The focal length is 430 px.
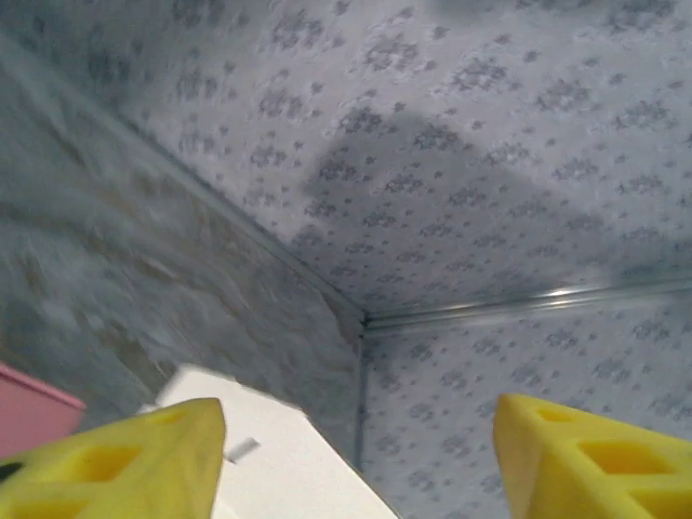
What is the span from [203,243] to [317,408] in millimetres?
322

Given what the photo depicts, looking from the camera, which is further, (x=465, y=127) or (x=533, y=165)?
(x=533, y=165)

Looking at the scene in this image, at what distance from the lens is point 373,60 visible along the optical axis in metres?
0.40

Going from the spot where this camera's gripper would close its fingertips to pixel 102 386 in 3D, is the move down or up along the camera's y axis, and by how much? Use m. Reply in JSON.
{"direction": "down", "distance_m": 0.084}

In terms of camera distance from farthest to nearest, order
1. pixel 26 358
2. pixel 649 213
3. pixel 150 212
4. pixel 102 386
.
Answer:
1. pixel 649 213
2. pixel 150 212
3. pixel 102 386
4. pixel 26 358

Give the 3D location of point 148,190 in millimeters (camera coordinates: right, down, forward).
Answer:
(-230, -79, 479)

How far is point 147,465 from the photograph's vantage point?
6.3 cm

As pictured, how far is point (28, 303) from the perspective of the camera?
0.35 meters

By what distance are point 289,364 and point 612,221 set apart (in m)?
0.50

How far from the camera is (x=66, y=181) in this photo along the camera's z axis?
0.40m

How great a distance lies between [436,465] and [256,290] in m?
0.44

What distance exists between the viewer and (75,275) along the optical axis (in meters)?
0.39

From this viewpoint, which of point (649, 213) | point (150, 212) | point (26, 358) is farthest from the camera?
point (649, 213)

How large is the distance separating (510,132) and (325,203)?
255 mm

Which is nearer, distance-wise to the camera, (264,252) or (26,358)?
(26,358)

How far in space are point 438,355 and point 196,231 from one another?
20.56 inches

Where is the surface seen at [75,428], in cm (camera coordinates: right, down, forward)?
(-24.3, 14.8, 36.8)

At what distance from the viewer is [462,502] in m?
0.69

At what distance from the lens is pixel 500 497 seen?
66.2cm

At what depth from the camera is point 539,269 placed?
703mm

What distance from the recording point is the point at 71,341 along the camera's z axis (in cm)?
37.9

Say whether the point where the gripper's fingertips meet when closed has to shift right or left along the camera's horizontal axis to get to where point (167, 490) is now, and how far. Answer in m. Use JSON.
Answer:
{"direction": "left", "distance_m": 0.031}

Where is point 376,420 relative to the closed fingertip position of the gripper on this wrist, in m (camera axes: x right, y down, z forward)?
(0.049, 0.279, 0.738)

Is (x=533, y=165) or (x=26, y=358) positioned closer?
(x=26, y=358)

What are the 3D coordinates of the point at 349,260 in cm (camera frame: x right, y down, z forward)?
(-0.3, 0.0, 72.2)

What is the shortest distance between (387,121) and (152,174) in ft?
0.90

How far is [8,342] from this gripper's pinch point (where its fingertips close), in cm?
37.2
